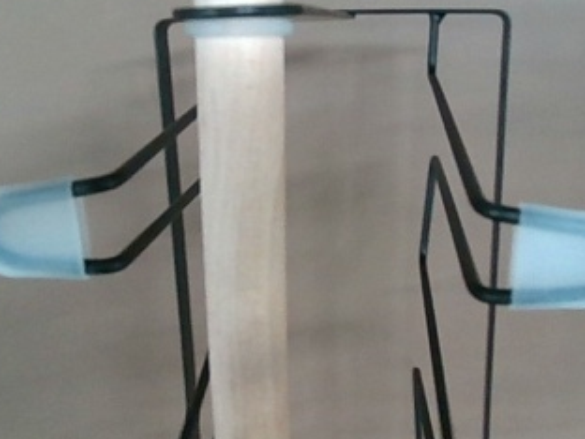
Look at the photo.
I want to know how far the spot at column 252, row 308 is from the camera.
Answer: Somewhere near 4.8 inches.
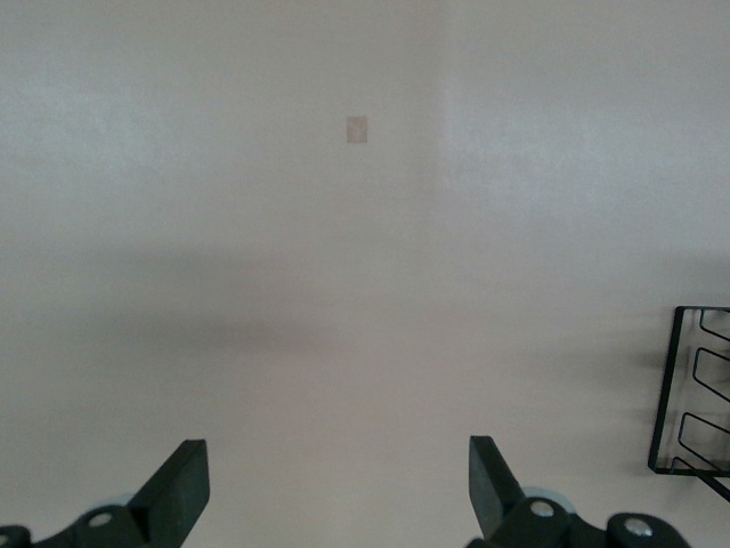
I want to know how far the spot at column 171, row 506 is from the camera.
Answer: Somewhere near 4.8 inches.
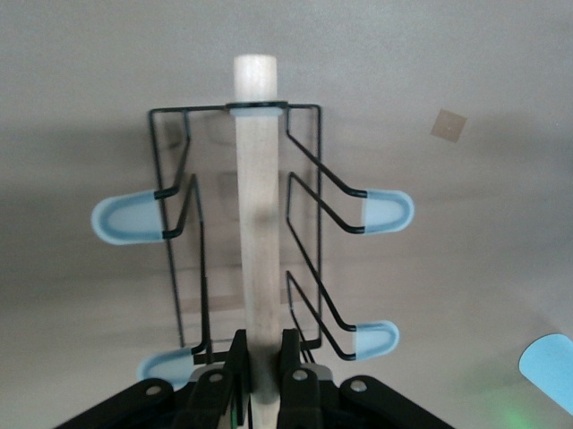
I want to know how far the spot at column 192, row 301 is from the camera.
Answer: Somewhere near 13.4 inches.
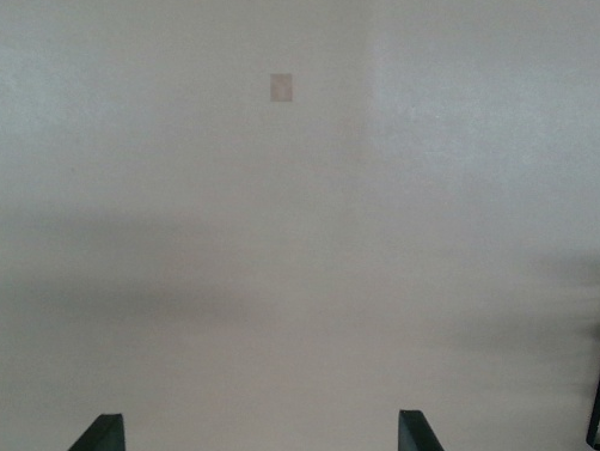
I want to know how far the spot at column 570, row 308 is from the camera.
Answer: Somewhere near 21.9 inches.
